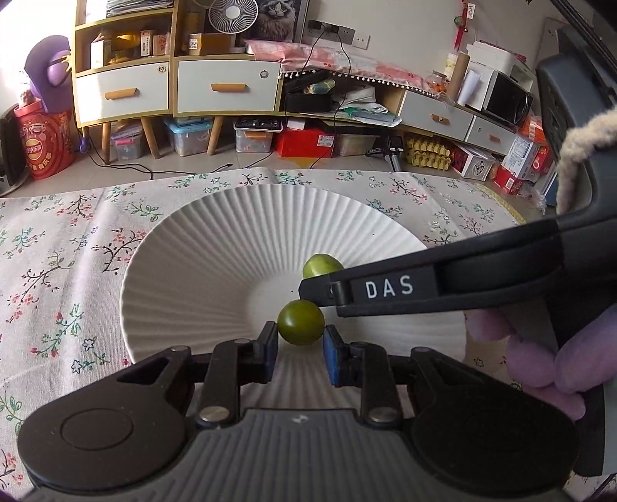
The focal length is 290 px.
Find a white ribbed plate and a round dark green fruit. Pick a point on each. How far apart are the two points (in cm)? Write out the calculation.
White ribbed plate: at (217, 270), depth: about 18.9 cm
Round dark green fruit: at (300, 321), depth: about 14.9 cm
Difference in the image plane: about 6.2 cm
Depth difference = 18.9 - 14.9 = 4.0 cm
Straight-line distance = sqrt(difference in the image plane^2 + depth difference^2) = sqrt(6.2^2 + 4.0^2) = 7.4 cm
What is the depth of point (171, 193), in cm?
27.3
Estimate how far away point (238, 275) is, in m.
0.197
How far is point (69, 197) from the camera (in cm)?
24.7
